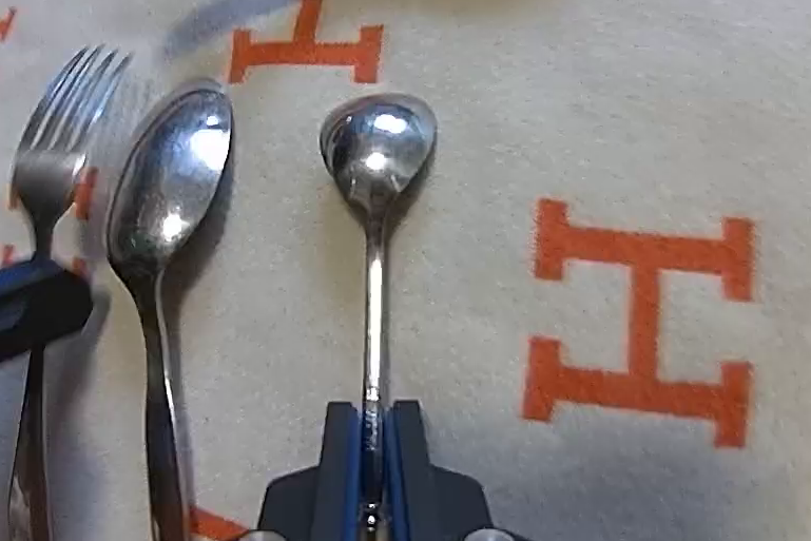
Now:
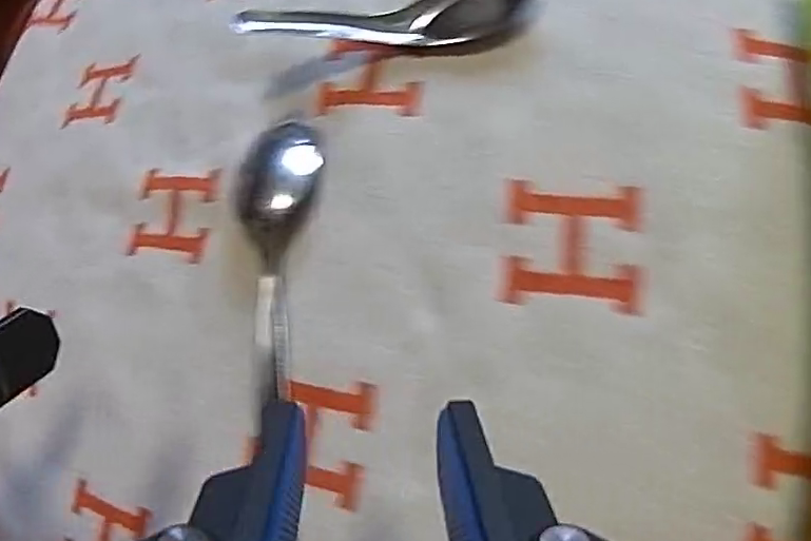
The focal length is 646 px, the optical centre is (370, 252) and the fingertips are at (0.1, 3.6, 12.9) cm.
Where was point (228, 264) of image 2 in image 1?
[113, 314]
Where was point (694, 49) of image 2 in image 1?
out of view
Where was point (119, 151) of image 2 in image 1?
out of view
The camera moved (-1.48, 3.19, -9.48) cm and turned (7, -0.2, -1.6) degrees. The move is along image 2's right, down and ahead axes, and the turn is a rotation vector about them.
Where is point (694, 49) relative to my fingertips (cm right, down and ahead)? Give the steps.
Match in image 1: out of view, so can't triangulate
Depth ≈ 21.4 cm
Right of the camera ≈ 12.3 cm
Down from the camera ≈ -7.7 cm
Offset = (right, down, depth) - fingertips = (12.3, -7.7, 21.4) - (0.1, 3.6, 12.9) = (12.2, -11.3, 8.5) cm
If I closed now, would that point be between the fingertips? no
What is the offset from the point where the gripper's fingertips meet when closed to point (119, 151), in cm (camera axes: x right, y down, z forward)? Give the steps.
Match in image 1: out of view, so can't triangulate
Depth ≈ 31.6 cm
Right of the camera ≈ -13.0 cm
Down from the camera ≈ -5.3 cm
Offset = (right, down, depth) - fingertips = (-13.0, -5.3, 31.6) - (0.1, 3.6, 12.9) = (-13.1, -8.9, 18.7) cm
If I closed now, would that point be between the fingertips? no
